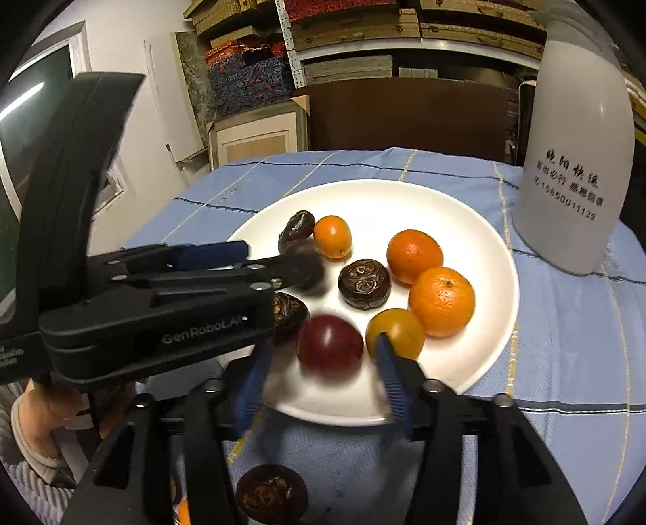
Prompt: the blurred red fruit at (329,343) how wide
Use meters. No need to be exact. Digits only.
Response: 0.04

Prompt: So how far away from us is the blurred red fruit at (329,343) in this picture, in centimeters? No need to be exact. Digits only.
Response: 12

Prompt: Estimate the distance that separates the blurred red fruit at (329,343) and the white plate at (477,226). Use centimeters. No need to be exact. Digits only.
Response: 17

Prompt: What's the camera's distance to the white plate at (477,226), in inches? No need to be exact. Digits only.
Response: 8

